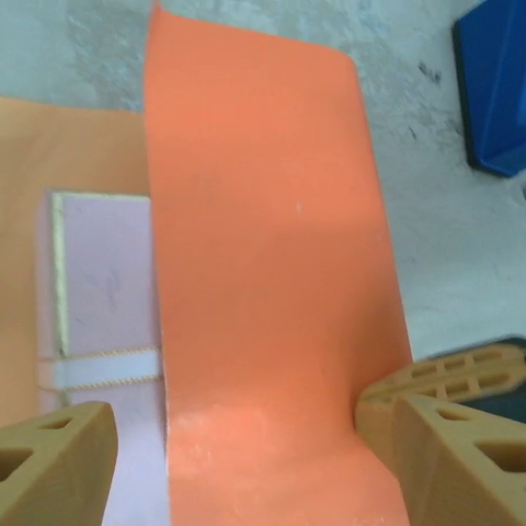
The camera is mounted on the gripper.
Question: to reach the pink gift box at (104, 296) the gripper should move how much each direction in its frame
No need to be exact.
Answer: left by 5 cm, up by 0 cm, forward by 5 cm

